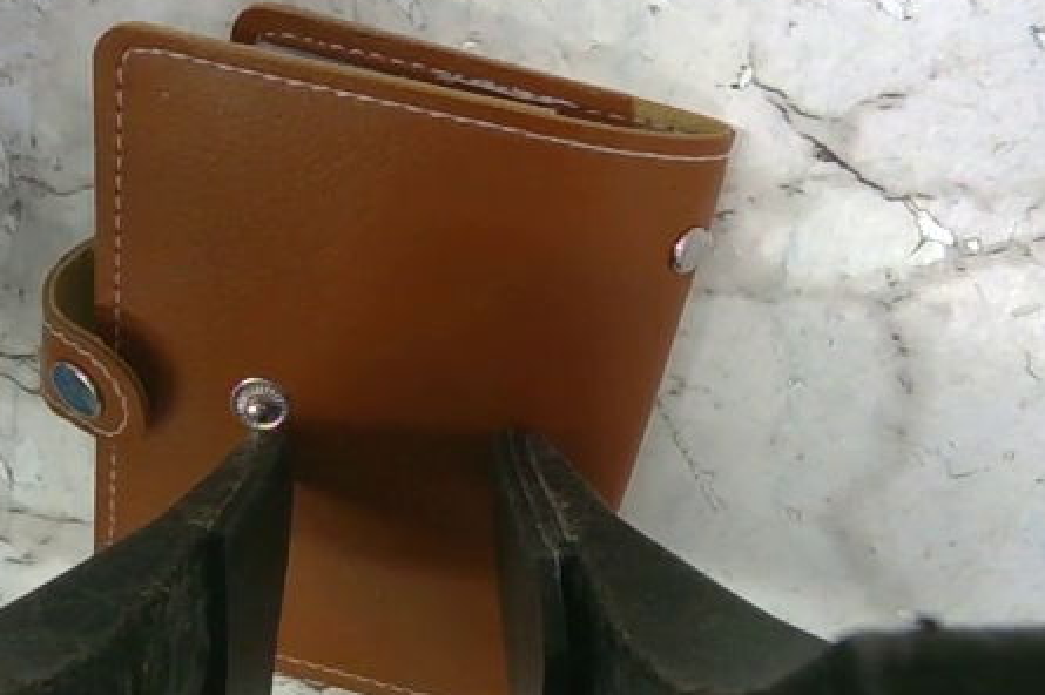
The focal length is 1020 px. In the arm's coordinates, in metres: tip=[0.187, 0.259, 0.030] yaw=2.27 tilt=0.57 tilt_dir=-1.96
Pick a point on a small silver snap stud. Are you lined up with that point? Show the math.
Small silver snap stud: pixel (254, 397)
Where the gripper would land: (393, 454)
Offset right in the image ~ -0.020 m
Offset up in the image ~ 0.009 m
Image right, in the arm's axes = (cos(yaw), sin(yaw)) = (cos(2.27), sin(2.27)) = (-0.644, 0.765)
Image up, in the arm's axes = (-sin(yaw), cos(yaw)) = (-0.765, -0.644)
Move = offset right * image right + offset up * image up = -0.020 * (-0.644, 0.765) + 0.009 * (-0.765, -0.644) = (0.006, -0.021) m
New position = tip + move = (0.187, 0.259) + (0.006, -0.021) = (0.193, 0.238) m
Length of the move = sqrt(0.006**2 + (-0.021)**2) = 0.022 m
Lined up (within 0.02 m)? 0.022 >= 0.02, so no
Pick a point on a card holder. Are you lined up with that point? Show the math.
Card holder: pixel (400, 217)
Where the gripper would land: (393, 454)
Offset right in the image ~ 0.003 m
Offset up in the image ~ 0.038 m
Image right, in the arm's axes = (cos(yaw), sin(yaw)) = (cos(2.27), sin(2.27)) = (-0.644, 0.765)
Image up, in the arm's axes = (-sin(yaw), cos(yaw)) = (-0.765, -0.644)
Move = offset right * image right + offset up * image up = 0.003 * (-0.644, 0.765) + 0.038 * (-0.765, -0.644) = (-0.031, -0.022) m
New position = tip + move = (0.187, 0.259) + (-0.031, -0.022) = (0.156, 0.237) m
Length of the move = sqrt((-0.031)**2 + (-0.022)**2) = 0.038 m
Lined up (within 0.02 m)? 0.038 >= 0.02, so no
